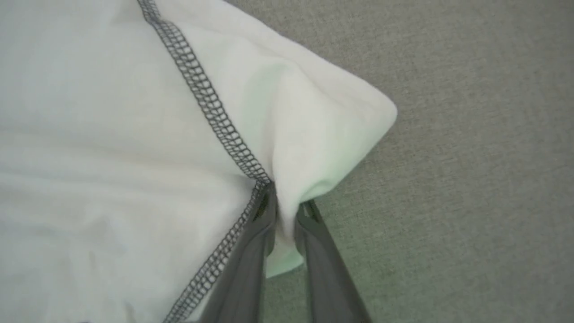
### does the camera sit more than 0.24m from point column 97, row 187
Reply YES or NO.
NO.

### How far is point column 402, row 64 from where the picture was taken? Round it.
0.14m.

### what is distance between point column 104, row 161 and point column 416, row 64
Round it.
0.19m.

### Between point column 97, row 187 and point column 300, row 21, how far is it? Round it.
0.16m.

